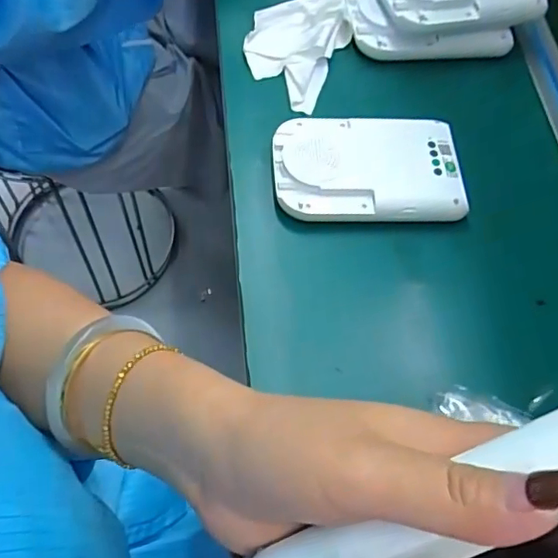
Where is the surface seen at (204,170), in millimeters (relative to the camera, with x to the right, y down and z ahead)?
(-126, -182, 922)

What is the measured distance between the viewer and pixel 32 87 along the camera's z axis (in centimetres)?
64.6

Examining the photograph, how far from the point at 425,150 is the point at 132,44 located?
1.500ft

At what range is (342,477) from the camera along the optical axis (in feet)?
0.52

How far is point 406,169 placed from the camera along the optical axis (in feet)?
1.43

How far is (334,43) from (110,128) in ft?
1.07

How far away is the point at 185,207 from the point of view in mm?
1215

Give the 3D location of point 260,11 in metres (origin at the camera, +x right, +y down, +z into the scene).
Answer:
(-0.017, -0.251, 0.515)

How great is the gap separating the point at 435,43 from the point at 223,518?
1.526 ft

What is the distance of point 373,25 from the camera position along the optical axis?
50.8cm

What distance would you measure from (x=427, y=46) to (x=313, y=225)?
8.53 inches

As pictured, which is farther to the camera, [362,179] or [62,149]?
[62,149]

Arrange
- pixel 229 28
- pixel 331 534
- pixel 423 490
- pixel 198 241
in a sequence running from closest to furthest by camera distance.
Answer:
pixel 423 490 → pixel 331 534 → pixel 229 28 → pixel 198 241

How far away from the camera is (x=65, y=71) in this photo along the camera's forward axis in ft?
2.10

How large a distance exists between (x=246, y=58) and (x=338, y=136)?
0.13m

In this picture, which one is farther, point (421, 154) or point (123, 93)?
point (123, 93)

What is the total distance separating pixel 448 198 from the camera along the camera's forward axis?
42.9 cm

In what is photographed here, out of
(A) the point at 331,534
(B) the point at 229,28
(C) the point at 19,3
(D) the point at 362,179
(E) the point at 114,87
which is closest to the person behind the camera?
(A) the point at 331,534

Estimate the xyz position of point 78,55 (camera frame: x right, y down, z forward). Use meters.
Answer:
(-0.229, -0.256, 0.628)

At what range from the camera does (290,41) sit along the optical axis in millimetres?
504

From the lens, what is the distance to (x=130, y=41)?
2.350ft

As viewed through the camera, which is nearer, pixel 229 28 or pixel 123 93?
pixel 229 28

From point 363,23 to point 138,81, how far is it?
335 millimetres
